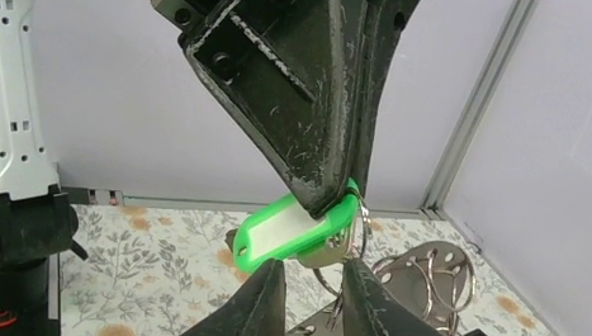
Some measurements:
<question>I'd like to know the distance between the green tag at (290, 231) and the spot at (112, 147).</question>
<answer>75.4 cm</answer>
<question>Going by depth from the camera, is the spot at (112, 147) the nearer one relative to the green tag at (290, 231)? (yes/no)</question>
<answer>no</answer>
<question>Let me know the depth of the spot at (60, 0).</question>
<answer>74.3 cm</answer>
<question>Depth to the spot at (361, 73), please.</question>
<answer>18.1 cm</answer>
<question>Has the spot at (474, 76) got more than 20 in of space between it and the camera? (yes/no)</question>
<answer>yes</answer>
